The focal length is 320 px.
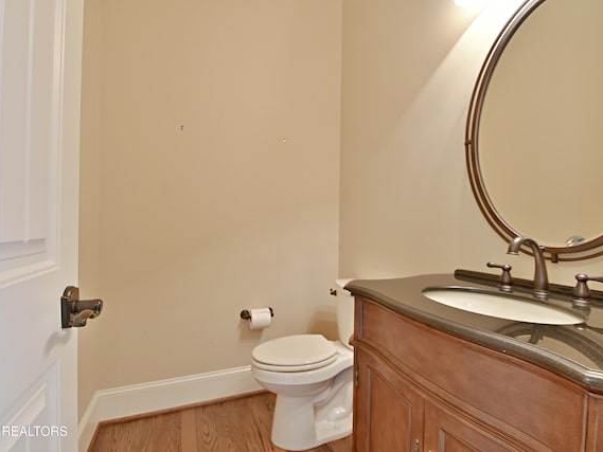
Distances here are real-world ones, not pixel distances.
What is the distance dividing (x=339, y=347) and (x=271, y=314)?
0.56 metres

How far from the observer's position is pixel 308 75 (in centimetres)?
229

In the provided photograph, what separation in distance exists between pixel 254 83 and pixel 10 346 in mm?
2031

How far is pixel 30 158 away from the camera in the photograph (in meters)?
0.50

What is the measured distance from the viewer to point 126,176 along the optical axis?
185 centimetres

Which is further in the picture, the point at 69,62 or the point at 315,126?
the point at 315,126

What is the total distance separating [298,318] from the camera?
2261mm

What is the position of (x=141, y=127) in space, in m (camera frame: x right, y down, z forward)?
(-0.92, -0.57, 1.88)

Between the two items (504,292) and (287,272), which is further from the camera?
(287,272)

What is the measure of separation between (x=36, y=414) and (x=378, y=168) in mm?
1776

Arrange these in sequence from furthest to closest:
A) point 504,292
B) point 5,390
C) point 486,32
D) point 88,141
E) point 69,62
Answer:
1. point 88,141
2. point 486,32
3. point 504,292
4. point 69,62
5. point 5,390

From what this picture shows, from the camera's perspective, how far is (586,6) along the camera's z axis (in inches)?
37.3

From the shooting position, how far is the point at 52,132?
0.57m

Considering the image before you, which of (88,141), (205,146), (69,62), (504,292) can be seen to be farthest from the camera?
(205,146)

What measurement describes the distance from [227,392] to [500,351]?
6.22 feet

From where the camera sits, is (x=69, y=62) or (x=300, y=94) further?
(x=300, y=94)

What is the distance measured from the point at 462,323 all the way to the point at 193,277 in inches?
66.2

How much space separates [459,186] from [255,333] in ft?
5.08

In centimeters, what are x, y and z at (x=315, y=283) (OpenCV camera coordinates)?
(10, 42, 233)

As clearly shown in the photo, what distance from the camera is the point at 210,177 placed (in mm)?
2037

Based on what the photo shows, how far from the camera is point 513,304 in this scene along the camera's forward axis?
962 mm

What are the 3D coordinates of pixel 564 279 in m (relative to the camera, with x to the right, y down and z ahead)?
(0.82, 0.17, 0.98)

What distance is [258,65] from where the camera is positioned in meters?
2.14
